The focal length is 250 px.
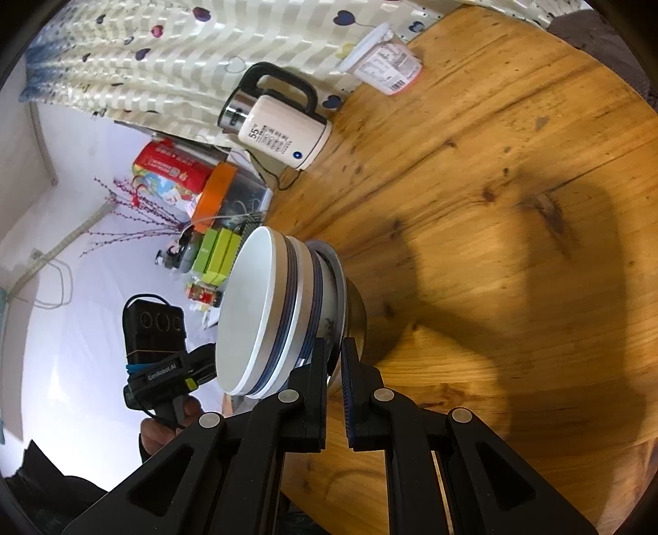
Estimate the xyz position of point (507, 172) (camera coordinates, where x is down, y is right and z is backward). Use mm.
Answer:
(-73, 122, -130)

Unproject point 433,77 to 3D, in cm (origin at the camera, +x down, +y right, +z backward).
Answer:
(-26.4, 13.8, -23.2)

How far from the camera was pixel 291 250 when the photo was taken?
13.8 centimetres

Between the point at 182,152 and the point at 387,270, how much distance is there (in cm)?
93.5

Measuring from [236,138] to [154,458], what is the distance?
2.527ft

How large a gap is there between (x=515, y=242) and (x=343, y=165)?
1.008 ft

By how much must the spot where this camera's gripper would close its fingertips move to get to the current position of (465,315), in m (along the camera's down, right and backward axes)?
(-0.015, 0.081, -0.006)

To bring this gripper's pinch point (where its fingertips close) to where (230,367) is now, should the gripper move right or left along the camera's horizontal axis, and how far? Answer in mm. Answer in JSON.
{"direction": "left", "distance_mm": 69}

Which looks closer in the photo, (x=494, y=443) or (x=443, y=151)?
(x=494, y=443)

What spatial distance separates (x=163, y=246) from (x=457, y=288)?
1449mm

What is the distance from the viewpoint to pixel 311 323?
126 mm

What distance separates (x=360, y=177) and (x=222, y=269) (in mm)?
585

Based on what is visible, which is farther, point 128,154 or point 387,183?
point 128,154

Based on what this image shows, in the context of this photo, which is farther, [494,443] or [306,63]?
[306,63]

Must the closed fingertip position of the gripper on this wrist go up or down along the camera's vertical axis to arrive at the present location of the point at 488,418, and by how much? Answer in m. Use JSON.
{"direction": "down", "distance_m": 0.037}

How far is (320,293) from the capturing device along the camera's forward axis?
13.3 centimetres

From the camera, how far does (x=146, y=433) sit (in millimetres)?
180

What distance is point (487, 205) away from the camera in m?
0.140

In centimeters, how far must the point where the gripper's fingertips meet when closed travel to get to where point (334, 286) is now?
3.5

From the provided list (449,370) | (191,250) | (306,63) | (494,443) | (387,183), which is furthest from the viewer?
(191,250)

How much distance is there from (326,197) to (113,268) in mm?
1332

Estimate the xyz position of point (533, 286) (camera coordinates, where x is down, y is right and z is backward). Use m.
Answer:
(0.004, 0.109, -0.102)

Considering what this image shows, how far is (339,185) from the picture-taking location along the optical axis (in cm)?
35.1

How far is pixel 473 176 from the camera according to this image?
0.509 feet

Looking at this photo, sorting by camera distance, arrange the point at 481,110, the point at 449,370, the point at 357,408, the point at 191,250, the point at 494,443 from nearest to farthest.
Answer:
1. the point at 494,443
2. the point at 357,408
3. the point at 449,370
4. the point at 481,110
5. the point at 191,250

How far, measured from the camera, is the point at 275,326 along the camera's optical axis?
118mm

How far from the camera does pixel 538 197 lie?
4.21 inches
